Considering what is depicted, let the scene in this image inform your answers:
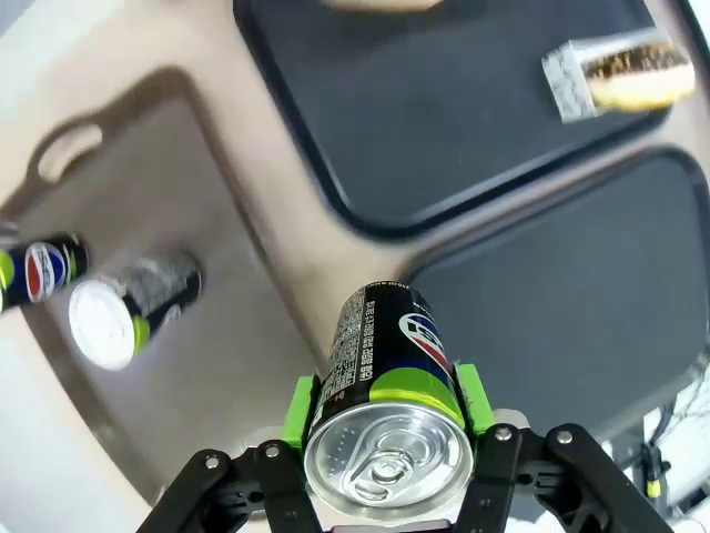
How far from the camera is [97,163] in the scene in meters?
0.298

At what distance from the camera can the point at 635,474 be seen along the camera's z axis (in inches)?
21.93

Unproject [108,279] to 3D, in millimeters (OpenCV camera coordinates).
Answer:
(-149, 4, 212)

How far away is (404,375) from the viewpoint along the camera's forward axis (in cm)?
11.4

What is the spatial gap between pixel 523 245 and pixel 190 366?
1.022 feet

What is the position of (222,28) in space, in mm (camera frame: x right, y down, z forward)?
(-106, -196, 270)

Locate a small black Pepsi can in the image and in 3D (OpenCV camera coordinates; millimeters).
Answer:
(388, 368), at (10, 29, 118)

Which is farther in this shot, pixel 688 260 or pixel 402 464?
pixel 688 260

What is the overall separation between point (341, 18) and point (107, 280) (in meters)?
0.248

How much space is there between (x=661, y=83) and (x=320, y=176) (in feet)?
0.865

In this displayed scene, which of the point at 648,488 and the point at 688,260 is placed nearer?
the point at 688,260

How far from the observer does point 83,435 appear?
0.384 meters

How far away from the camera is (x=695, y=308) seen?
1.041ft

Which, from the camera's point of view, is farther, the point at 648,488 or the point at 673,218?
the point at 648,488

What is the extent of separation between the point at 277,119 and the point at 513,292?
0.774 feet

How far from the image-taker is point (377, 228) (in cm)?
30.7

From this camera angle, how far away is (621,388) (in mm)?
342

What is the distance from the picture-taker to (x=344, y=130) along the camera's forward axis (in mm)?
289
